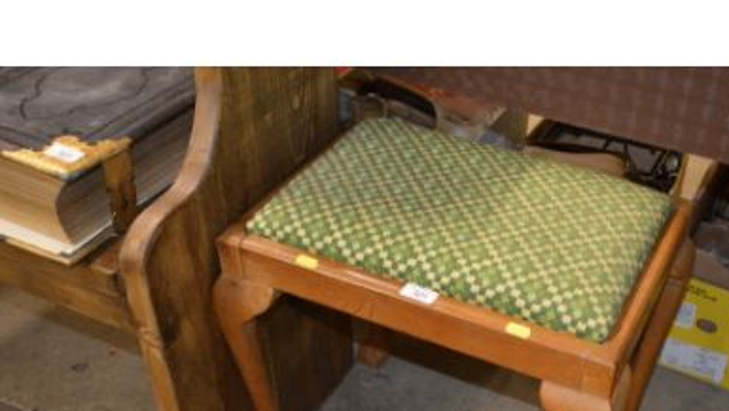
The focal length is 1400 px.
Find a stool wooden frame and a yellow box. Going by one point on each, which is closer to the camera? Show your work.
Stool wooden frame: at (476, 332), depth ~ 147.0 cm
Yellow box: at (722, 334), depth ~ 194.4 cm
Depths: 147.0 < 194.4
Answer: stool wooden frame
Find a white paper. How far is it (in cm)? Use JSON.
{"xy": [695, 360], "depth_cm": 200.5}
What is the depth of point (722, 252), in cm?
187.9
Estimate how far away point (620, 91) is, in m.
1.582
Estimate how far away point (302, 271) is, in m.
1.517
